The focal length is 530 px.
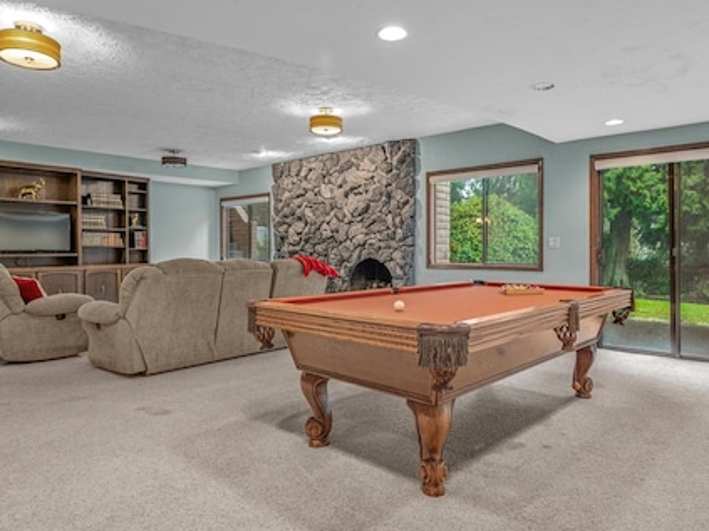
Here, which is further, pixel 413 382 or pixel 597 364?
pixel 597 364

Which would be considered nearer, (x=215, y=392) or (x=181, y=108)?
(x=215, y=392)

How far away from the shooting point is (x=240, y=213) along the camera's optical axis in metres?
10.3

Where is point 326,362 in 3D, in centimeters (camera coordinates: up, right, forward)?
(-50, -14, 270)

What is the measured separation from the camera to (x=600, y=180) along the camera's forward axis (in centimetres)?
554

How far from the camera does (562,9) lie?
8.63 ft

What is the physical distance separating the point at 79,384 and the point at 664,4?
14.7 feet

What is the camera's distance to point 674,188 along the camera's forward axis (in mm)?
5098

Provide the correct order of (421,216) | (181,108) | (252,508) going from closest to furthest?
(252,508) < (181,108) < (421,216)

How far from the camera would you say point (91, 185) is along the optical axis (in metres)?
8.96

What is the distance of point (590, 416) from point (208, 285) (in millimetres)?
3128

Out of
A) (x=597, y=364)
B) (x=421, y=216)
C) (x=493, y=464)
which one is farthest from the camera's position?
(x=421, y=216)

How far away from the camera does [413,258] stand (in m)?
6.95

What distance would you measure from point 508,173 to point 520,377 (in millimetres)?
2797

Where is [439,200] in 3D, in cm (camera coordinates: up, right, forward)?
(84, 112, 691)

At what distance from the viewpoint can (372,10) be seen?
2.67 metres

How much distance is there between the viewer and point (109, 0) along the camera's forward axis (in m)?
2.56

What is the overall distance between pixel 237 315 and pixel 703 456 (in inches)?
147

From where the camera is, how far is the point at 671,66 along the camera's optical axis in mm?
3398

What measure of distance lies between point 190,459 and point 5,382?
2468 mm

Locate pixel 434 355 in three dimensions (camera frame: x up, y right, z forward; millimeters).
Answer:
(-334, 297, 1924)

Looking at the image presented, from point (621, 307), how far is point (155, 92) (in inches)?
174

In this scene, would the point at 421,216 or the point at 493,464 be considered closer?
the point at 493,464
